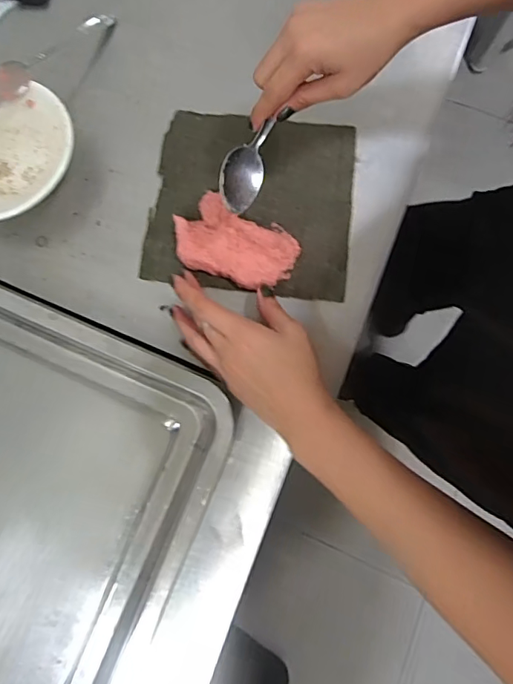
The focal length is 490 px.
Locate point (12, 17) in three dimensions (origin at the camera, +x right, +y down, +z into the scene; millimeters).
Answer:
(-274, -362, 478)

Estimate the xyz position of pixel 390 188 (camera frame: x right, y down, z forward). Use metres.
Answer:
(0.132, -0.155, 0.464)

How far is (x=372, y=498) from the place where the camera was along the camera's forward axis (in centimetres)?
34.8

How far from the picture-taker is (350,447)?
36.3 centimetres

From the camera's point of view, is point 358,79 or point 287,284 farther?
point 287,284

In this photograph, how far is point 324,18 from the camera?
1.007ft

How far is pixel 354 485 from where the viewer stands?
1.169 ft

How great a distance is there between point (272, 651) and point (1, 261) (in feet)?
3.602

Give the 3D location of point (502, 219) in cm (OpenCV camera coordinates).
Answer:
(30.0, -15.5, 58.1)

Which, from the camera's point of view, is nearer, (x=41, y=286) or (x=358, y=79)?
(x=358, y=79)

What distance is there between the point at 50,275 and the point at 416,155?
37.9 cm

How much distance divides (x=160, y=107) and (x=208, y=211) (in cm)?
13.3

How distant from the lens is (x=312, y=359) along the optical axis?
38.9cm

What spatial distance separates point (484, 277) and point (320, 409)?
397 mm

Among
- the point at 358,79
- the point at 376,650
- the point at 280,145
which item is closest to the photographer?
the point at 358,79

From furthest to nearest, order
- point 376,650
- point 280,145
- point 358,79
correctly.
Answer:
point 376,650 → point 280,145 → point 358,79

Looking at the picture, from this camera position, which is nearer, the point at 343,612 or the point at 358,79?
the point at 358,79

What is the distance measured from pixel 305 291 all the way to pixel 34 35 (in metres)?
0.411

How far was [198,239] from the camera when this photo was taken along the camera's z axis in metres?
0.439

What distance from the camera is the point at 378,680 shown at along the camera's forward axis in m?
1.299

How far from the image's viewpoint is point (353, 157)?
0.464m

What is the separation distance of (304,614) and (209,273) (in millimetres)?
1105

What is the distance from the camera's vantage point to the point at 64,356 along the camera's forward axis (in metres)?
0.460
